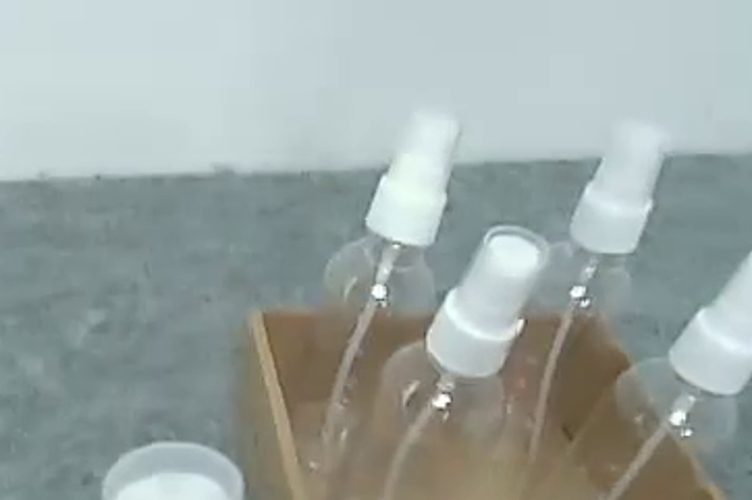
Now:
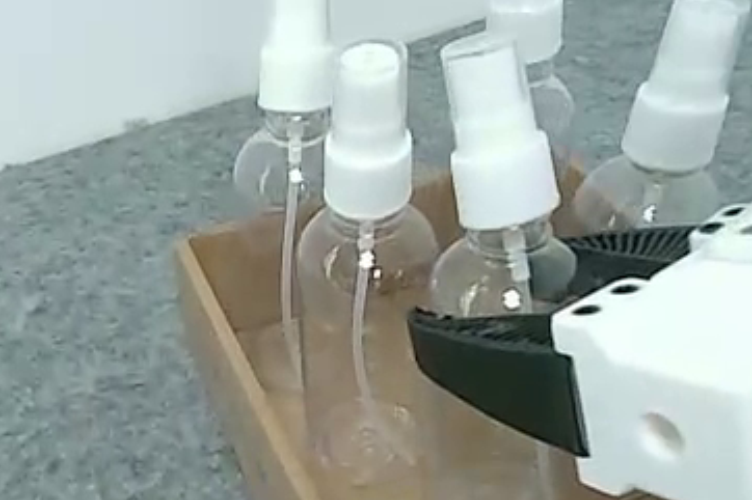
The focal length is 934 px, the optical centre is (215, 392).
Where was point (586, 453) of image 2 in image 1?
moved
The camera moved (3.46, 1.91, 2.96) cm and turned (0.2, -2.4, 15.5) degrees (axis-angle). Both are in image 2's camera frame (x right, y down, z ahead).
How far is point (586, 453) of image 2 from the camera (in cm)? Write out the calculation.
Match in image 1: it moved, so can't triangulate
Estimated depth ≈ 19.2 cm
